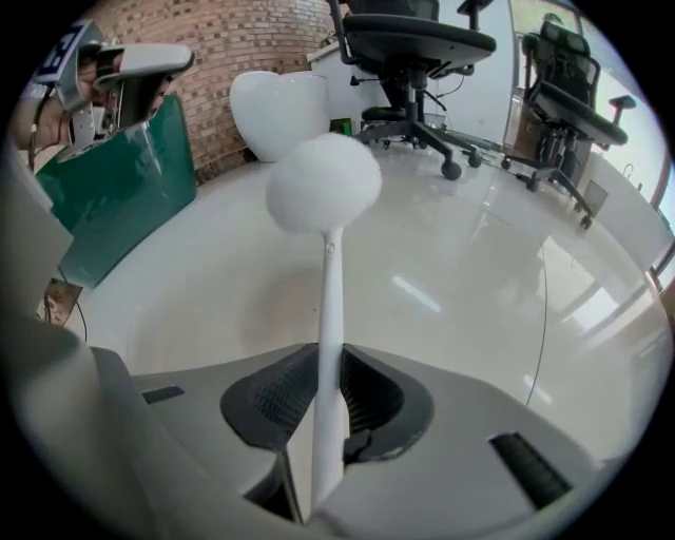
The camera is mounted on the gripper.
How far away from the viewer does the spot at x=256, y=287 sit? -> The depth is 22.5cm.
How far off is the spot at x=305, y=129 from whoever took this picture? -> Roughly 66.0cm.
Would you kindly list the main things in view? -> Gripper, white fluffy-headed stick, black office chairs, white rounded tub-like object, green furniture, brick wall, shiny floor
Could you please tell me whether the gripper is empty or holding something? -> The gripper is holding a white stick with a fluffy white, rounded head.
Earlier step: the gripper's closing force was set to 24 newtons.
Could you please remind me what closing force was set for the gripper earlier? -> The gripper's closing force was set to 24 newtons.
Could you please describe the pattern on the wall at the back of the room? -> The wall has a brick pattern in reddish-brown and tan tones.
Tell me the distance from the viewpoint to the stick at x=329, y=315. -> 11.7cm or so.
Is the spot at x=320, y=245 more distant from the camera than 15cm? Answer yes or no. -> Yes
